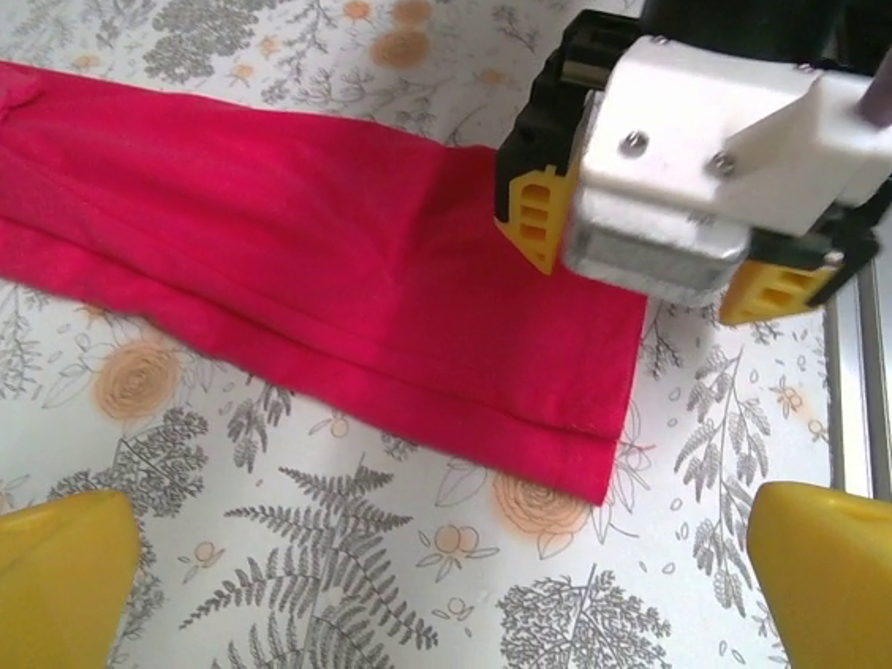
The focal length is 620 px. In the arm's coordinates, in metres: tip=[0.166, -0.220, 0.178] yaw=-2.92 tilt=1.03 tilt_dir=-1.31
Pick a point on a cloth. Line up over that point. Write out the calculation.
Cloth: pixel (337, 264)
Spot straight below the gripper: (477, 619)
Offset right in the image ≈ -0.060 m
Offset up in the image ≈ 0.157 m
Image right, in the arm's axes = (cos(yaw), sin(yaw)) = (cos(-2.92), sin(-2.92)) = (-0.976, -0.220)
Image up, in the arm's axes = (-sin(yaw), cos(yaw)) = (0.220, -0.976)
Move = offset right × image right + offset up × image up = -0.060 × (-0.976, -0.220) + 0.157 × (0.220, -0.976) = (0.093, -0.140) m
New position = tip + move = (0.166, -0.220) + (0.093, -0.140) = (0.259, -0.360) m
Length of the move = √(0.093² + (-0.140)²) = 0.168 m
Lined up already (within 0.02 m)? 0.168 ≥ 0.02, so no
